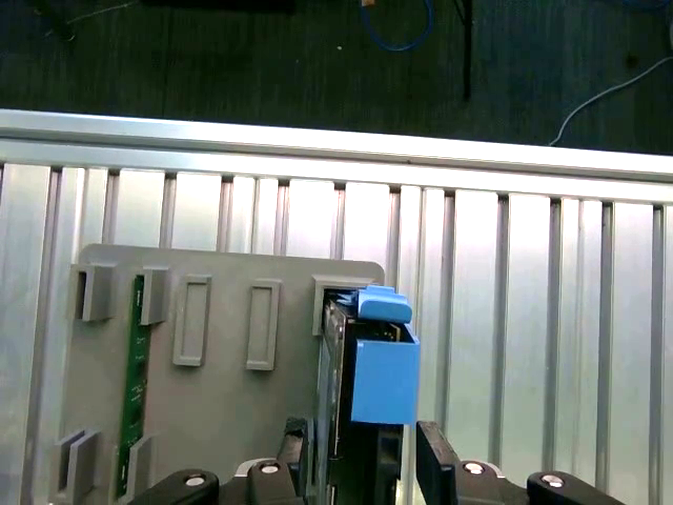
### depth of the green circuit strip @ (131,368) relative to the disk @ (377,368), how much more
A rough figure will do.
That's about 0.12 m.

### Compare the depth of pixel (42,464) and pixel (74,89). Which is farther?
Probably pixel (74,89).

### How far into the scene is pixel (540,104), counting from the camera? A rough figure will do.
It's about 1.14 m away.

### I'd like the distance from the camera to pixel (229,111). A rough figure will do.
Close to 1.08 m.

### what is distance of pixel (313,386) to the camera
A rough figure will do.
Somewhere near 0.28 m.

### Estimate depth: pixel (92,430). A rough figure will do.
Maybe 0.27 m.

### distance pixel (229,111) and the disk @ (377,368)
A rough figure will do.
That's roughly 1.08 m.

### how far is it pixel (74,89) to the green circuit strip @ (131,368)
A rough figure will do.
roughly 1.11 m

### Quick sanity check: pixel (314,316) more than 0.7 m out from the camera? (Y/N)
N

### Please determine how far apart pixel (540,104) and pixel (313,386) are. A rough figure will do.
That's roughly 1.16 m.

